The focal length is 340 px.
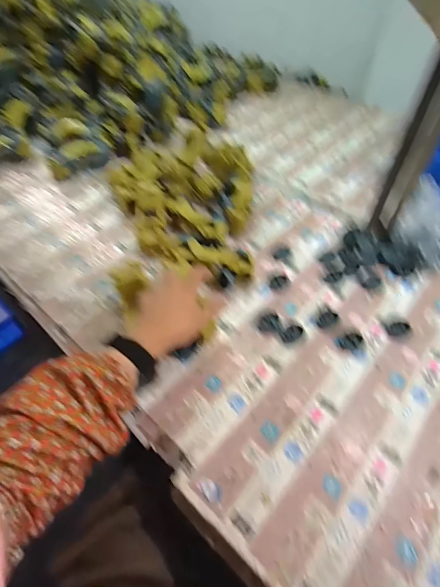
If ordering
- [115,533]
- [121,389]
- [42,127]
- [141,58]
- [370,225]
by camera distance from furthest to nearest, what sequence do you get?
[141,58] → [42,127] → [370,225] → [115,533] → [121,389]

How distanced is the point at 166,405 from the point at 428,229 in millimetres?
547

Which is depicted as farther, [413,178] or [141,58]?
[141,58]

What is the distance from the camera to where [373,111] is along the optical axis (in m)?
1.019

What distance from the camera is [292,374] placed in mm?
508

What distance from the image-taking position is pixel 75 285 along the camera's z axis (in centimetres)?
62.0

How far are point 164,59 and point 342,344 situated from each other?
3.287 ft

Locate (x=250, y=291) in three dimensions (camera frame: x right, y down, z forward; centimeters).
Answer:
(5.5, -0.4, 61.3)

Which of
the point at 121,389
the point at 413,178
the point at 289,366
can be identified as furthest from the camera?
the point at 413,178

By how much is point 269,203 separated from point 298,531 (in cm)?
61.2

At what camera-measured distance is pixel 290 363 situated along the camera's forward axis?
0.520 meters

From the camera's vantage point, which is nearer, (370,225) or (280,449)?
(280,449)

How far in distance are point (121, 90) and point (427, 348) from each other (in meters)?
1.025

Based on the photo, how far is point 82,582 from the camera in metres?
0.385

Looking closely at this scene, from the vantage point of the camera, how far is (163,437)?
0.458 meters

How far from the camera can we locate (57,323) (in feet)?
1.884

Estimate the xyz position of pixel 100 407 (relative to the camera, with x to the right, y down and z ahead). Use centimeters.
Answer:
(-12.3, 11.7, 35.3)

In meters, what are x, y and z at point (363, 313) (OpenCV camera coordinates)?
(0.243, 0.034, 0.578)

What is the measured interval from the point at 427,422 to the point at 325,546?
213 mm

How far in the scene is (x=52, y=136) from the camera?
92.1 centimetres

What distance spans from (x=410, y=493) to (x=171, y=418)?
0.311m

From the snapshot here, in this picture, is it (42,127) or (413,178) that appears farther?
(42,127)

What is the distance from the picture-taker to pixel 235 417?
468mm
